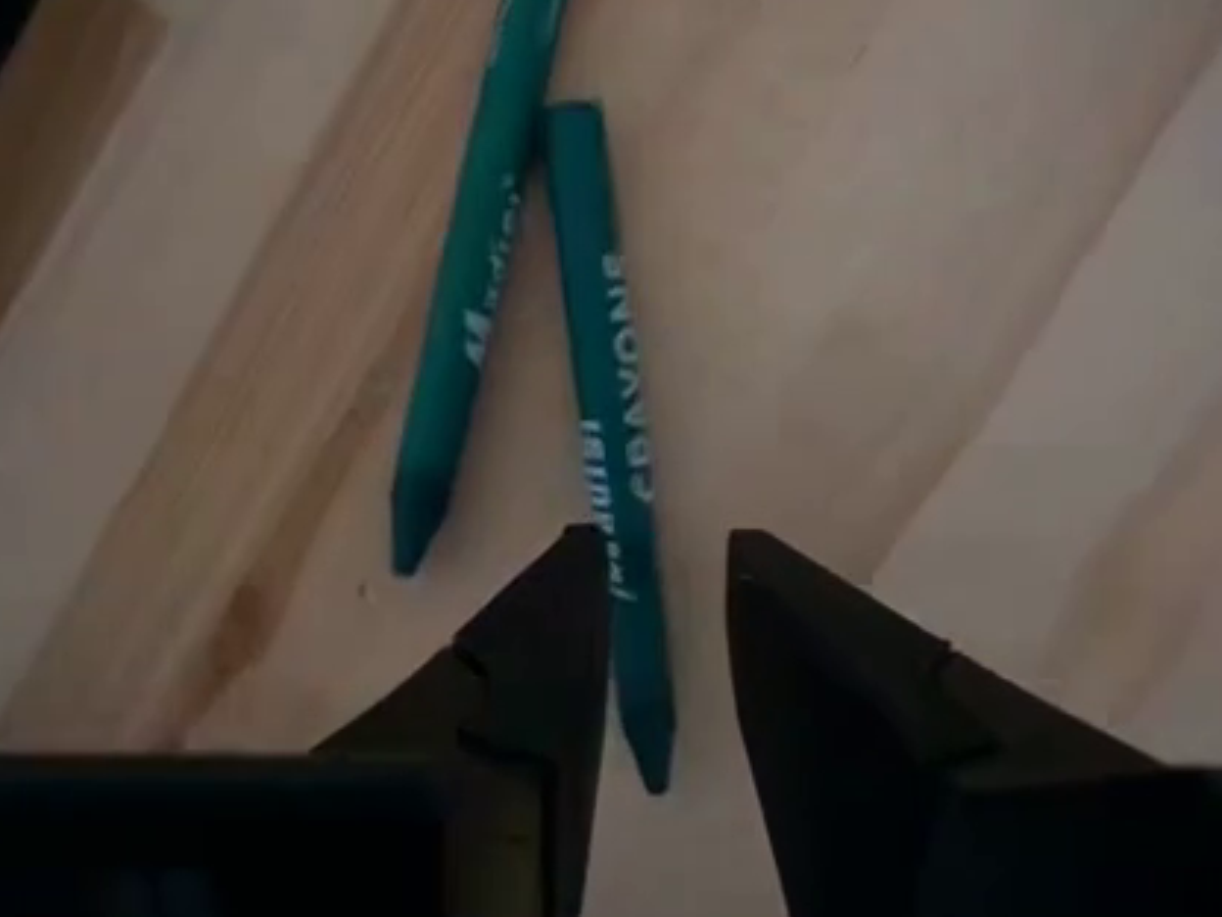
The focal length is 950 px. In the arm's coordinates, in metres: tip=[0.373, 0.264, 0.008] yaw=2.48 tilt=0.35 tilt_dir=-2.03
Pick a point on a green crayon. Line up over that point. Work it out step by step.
Green crayon: pixel (612, 427)
Where the gripper would land: (683, 562)
Gap right in the picture ≈ -0.009 m
Gap up in the picture ≈ 0.017 m
Picture right, in the arm's axes = (cos(yaw), sin(yaw)) = (cos(2.48), sin(2.48)) = (-0.789, 0.614)
Picture up, in the arm's axes = (-sin(yaw), cos(yaw)) = (-0.614, -0.789)
Move = gap right * picture right + gap up * picture up = -0.009 * (-0.789, 0.614) + 0.017 * (-0.614, -0.789) = (-0.003, -0.019) m
Goal = tip + move = (0.373, 0.264) + (-0.003, -0.019) = (0.370, 0.245) m
Distance to move = sqrt((-0.003)^2 + (-0.019)^2) = 0.019 m
Lined up to begin with (within 0.02 m)? 0.019 < 0.02, so yes
